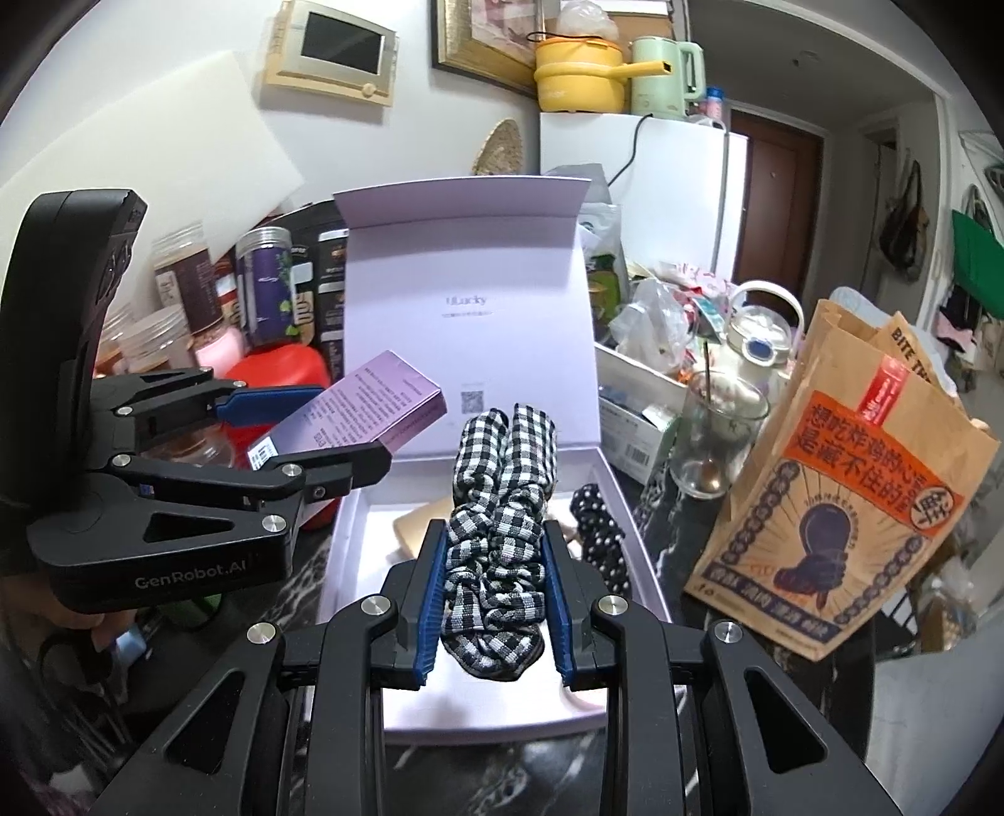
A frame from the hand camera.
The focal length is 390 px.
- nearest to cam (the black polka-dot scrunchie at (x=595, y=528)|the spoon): The black polka-dot scrunchie.
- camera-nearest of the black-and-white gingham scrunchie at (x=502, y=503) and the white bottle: The black-and-white gingham scrunchie.
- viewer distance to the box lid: 32.4 centimeters.
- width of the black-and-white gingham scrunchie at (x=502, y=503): 2.6 centimeters.
